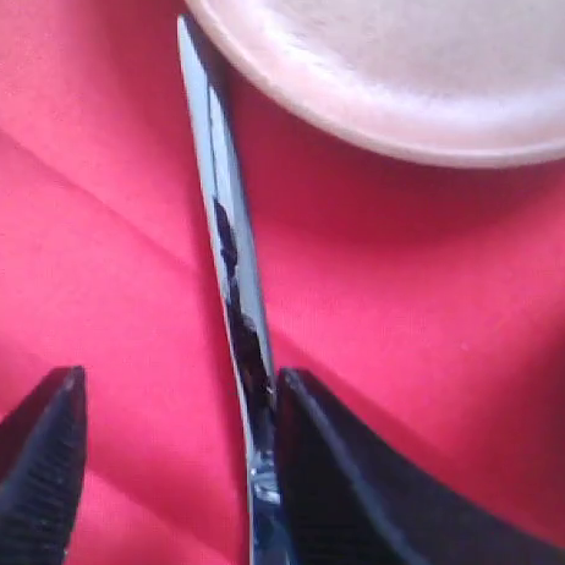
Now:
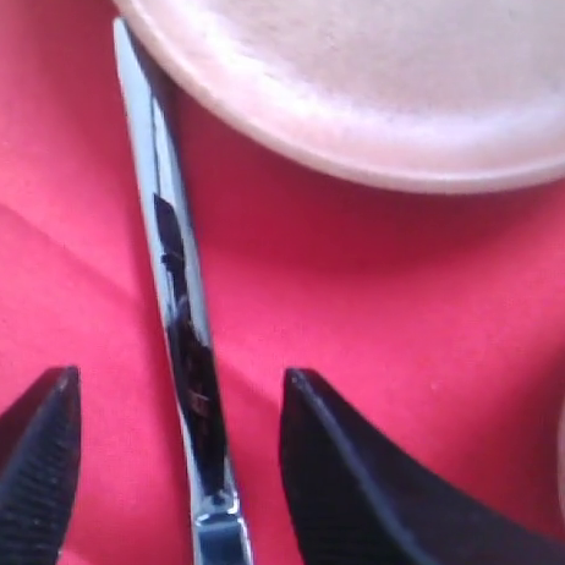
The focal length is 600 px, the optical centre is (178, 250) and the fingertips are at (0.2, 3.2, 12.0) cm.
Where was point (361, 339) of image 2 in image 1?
[397, 304]
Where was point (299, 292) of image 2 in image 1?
[341, 261]
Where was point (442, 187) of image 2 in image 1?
[472, 163]
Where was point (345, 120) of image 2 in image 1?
[387, 104]
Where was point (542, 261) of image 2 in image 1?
[559, 233]
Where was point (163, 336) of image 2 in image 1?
[220, 304]
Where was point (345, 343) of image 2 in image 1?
[382, 308]
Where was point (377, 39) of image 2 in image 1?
[413, 32]
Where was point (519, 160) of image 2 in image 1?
[541, 138]
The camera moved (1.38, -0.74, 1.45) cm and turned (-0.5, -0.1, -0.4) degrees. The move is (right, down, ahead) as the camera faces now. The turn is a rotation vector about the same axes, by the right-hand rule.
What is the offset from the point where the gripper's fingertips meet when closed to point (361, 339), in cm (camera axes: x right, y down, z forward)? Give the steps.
Same point in image 1: (397, 304)
Lens distortion: small
Corrected for the turn = (397, 304) rotated by (0.5, 0.1, 0.4) degrees = (398, 300)
Disparity in y = 300 - 339 = -39 px
Pixels from centre = 300 - 250 = 50 px
Depth = (focal length * move down - pixels from centre * move ahead) / disparity = (600 * (-0.74) - 50 * 1.45) / (-39) = (-444 - 72.5) / (-39) = -516.5 / (-39) = 13.2 cm
Right of the camera = (x - centre x) * depth / focal length = (361 - 178) * 13.2 / 600 = 4.0 cm
Down from the camera = (y - centre y) * depth / focal length = (339 - 250) * 13.2 / 600 = 2.0 cm
From the fingertips = (right, down, depth) - fingertips = (4.0, 2.0, 13.2) - (0.2, 3.2, 12.0) = (3.8, -1.2, 1.2) cm
Between the fingers? no
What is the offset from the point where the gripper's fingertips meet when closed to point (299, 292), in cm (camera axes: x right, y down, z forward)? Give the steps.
Same point in image 1: (341, 261)
Lens distortion: small
Corrected for the turn = (341, 261) rotated by (0.5, 0.1, 0.4) degrees = (342, 257)
Disparity in x = 342 - 299 = 43 px
Pixels from centre = 342 - 178 = 164 px
Depth = (focal length * move right - pixels from centre * move ahead) / disparity = (600 * 1.38 - 164 * 1.45) / 43 = (828 - 237.8) / 43 = 590.2 / 43 = 13.7 cm
Right of the camera = (x - centre x) * depth / focal length = (299 - 178) * 13.7 / 600 = 2.8 cm
Down from the camera = (y - centre y) * depth / focal length = (292 - 250) * 13.7 / 600 = 1.0 cm
From the fingertips = (right, down, depth) - fingertips = (2.8, 1.0, 13.7) - (0.2, 3.2, 12.0) = (2.6, -2.2, 1.7) cm
Between the fingers? no
